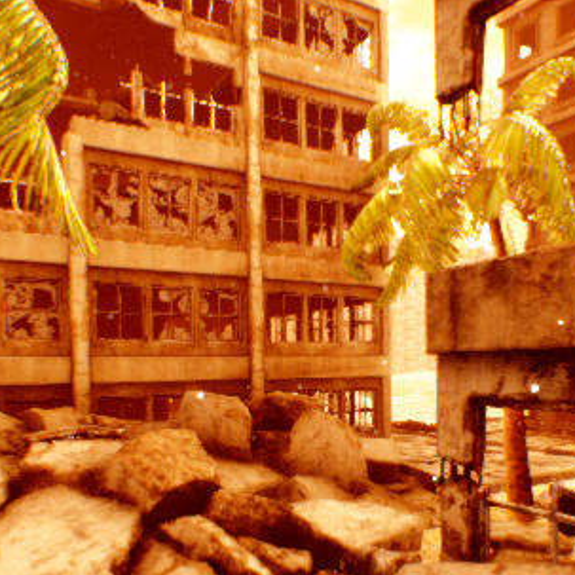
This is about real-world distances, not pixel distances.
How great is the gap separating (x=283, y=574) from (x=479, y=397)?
5162mm

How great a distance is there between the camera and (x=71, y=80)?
89.0 ft

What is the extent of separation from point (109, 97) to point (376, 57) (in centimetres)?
904

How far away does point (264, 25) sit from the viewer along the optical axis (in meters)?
28.9

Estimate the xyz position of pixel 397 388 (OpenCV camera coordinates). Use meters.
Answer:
(9.33, 8.73, 50.34)

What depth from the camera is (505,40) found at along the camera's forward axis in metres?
34.6

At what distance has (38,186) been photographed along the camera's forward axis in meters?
6.11

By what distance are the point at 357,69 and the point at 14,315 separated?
47.4ft

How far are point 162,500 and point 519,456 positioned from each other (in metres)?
7.22

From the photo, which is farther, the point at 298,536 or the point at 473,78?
the point at 298,536

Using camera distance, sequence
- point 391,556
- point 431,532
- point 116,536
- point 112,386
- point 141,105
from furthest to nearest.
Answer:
point 141,105
point 112,386
point 431,532
point 116,536
point 391,556

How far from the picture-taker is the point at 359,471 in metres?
12.2

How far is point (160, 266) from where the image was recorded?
16.8m

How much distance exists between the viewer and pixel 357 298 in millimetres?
20287

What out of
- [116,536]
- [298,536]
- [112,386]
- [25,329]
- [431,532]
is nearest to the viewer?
[116,536]

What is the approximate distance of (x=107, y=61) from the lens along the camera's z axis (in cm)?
2557

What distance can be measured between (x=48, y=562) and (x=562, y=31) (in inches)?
1457

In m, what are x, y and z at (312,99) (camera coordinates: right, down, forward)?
(0.80, -5.61, 20.20)

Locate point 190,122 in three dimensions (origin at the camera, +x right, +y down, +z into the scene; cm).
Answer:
(-266, -438, 1801)

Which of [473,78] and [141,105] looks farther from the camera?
[141,105]

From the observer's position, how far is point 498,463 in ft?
59.4

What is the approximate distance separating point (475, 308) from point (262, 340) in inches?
537

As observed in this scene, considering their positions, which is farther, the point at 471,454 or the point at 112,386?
the point at 112,386
